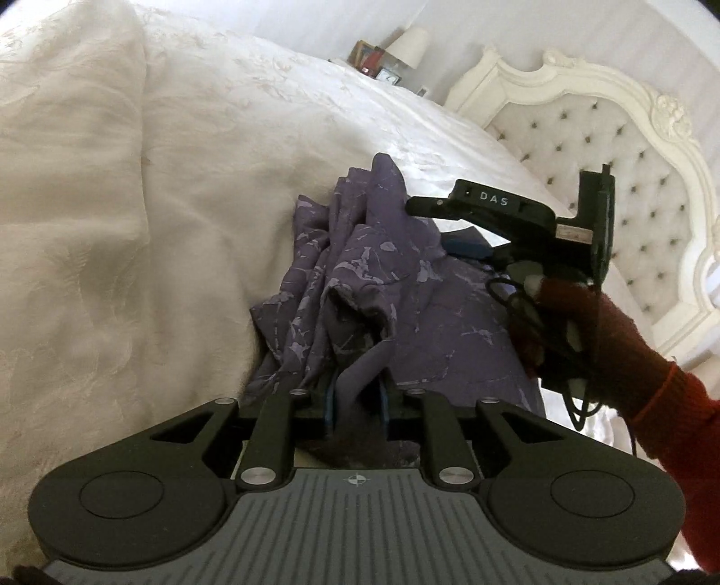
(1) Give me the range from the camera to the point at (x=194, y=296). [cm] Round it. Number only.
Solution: 18
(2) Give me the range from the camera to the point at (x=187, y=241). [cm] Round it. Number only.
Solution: 21
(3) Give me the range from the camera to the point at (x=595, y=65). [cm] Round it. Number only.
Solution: 103
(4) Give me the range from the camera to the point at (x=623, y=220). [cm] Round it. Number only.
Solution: 122
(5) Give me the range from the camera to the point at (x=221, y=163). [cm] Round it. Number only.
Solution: 28
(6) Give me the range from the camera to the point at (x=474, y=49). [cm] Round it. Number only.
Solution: 145
